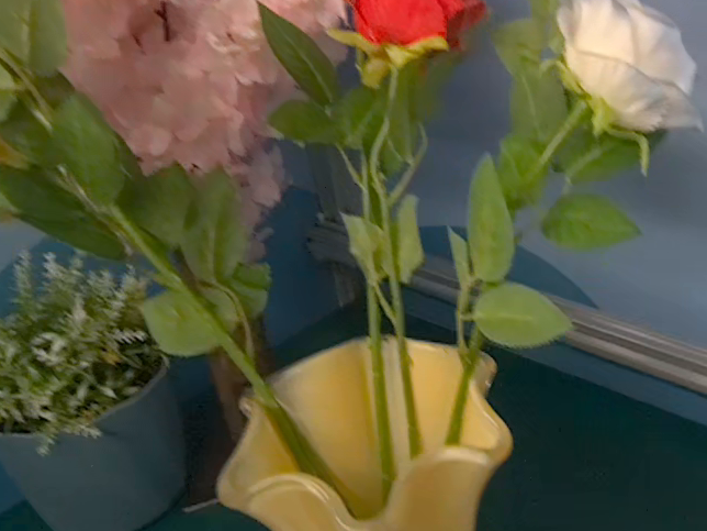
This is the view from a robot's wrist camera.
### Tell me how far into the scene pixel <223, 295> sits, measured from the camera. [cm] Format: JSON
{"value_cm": 43.9}

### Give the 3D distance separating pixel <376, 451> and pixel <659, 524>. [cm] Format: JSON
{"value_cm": 30.2}

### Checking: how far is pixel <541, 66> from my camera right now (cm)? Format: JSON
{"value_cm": 38.7}

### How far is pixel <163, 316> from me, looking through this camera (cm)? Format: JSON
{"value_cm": 43.0}

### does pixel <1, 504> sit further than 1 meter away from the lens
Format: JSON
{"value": false}

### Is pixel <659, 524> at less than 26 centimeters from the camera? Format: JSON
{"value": false}

